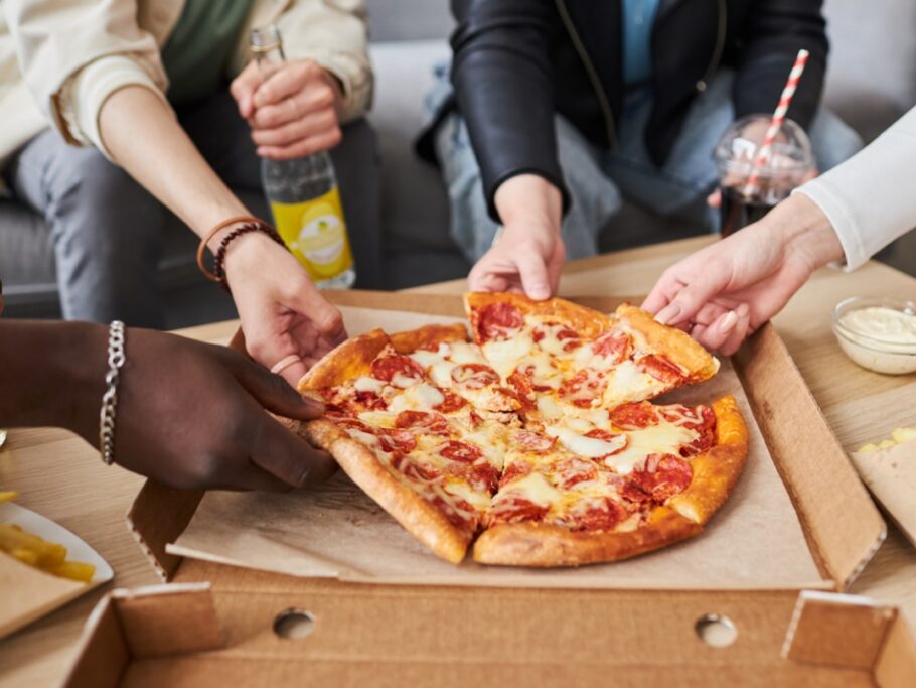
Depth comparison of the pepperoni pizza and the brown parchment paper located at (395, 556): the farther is the pepperoni pizza.
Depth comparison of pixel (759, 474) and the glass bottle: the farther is the glass bottle.
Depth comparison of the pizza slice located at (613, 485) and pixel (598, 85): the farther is pixel (598, 85).
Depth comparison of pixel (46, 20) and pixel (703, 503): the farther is pixel (46, 20).
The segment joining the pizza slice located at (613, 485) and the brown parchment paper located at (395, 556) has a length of 4.8in.
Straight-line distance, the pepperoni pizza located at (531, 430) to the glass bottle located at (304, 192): 17.0in.
